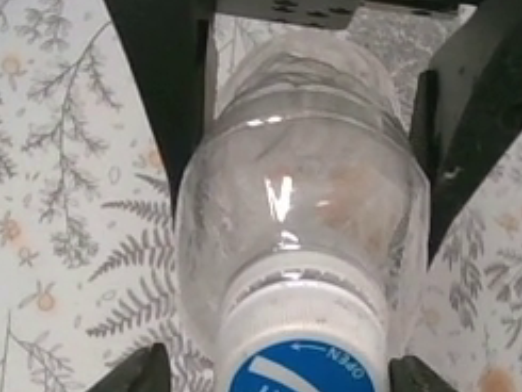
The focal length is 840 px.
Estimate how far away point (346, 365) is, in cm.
13.7
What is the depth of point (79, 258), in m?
0.45
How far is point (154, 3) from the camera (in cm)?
19.0
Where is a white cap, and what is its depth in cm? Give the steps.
Pixel: (303, 365)
Edge pixels: (216, 360), (386, 360)
Apparent size = 386 - 216 = 170 px
Real size: about 2.8 cm
Distance from the camera = focal length * real size / apparent size = 840 * 2.8 / 170 = 13.8 cm
